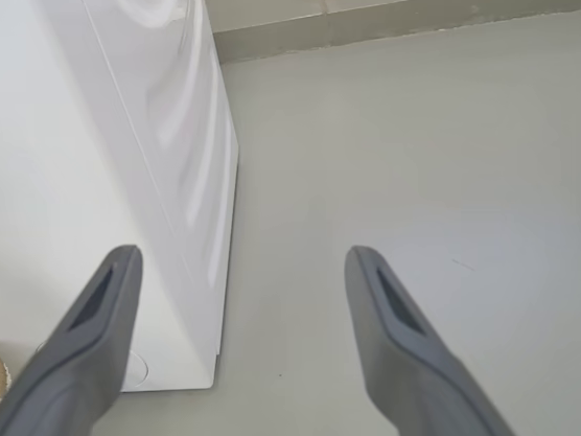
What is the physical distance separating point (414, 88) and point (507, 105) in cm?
15.0

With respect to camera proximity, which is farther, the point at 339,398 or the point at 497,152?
the point at 497,152

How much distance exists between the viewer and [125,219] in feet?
1.123

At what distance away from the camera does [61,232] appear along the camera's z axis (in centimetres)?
34.9

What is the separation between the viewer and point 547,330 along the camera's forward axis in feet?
1.726

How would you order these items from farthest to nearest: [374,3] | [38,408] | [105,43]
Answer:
[374,3] → [105,43] → [38,408]

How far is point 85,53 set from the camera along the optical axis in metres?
0.281

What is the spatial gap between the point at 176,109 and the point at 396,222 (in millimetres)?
330

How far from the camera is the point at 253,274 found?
627 millimetres

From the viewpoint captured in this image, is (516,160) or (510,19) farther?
(510,19)

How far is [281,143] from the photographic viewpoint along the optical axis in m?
0.821

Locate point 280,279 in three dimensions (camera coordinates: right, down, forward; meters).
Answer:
(-0.013, 0.073, 0.618)

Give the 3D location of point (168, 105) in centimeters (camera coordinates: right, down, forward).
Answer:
(-10.5, -9.7, 42.8)

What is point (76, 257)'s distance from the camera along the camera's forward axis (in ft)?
1.204

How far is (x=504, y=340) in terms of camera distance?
1.722 feet

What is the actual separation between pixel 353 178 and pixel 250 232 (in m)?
0.170

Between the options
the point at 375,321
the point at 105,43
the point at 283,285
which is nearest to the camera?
the point at 375,321

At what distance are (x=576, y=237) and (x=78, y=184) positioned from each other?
0.535 metres

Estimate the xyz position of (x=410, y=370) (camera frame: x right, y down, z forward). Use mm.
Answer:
(16, 21, 75)

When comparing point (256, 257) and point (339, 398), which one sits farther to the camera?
point (256, 257)

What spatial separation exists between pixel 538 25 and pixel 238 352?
2.751 ft

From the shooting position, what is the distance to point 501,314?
54.6cm

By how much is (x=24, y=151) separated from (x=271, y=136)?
0.566 m
